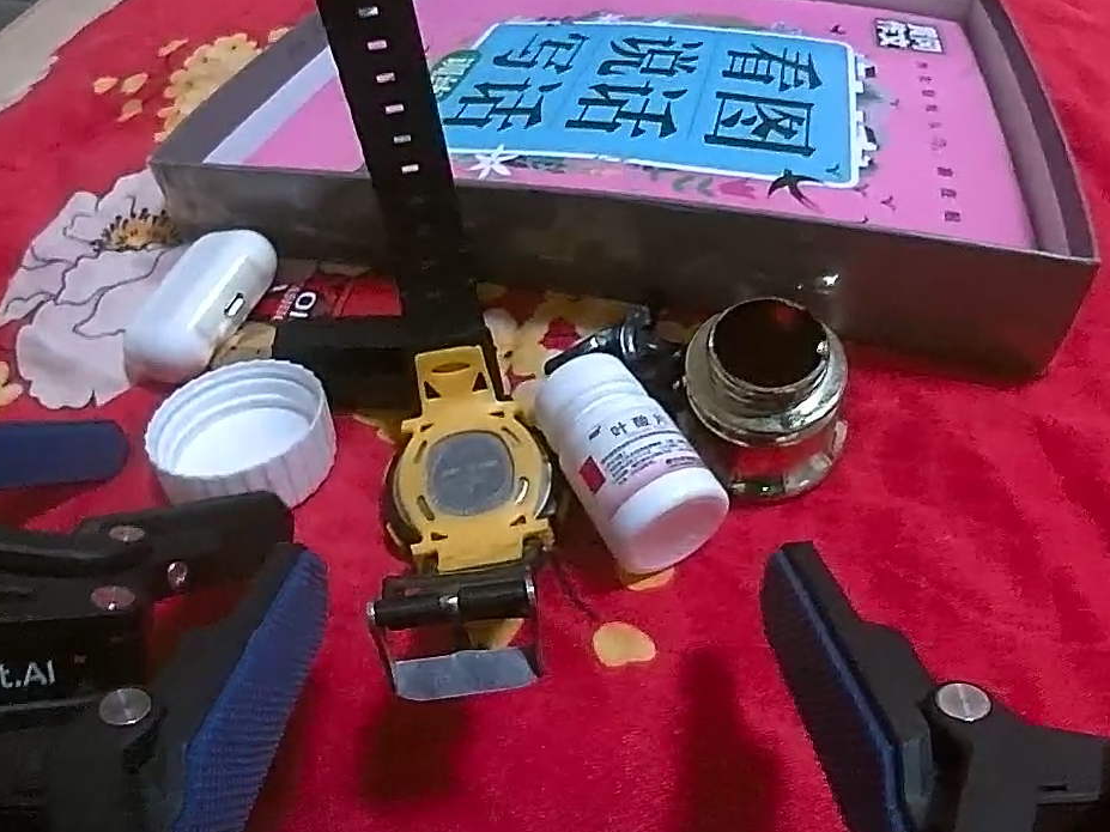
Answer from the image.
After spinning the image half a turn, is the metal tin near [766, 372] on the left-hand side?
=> yes
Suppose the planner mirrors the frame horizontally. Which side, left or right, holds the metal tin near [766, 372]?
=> left
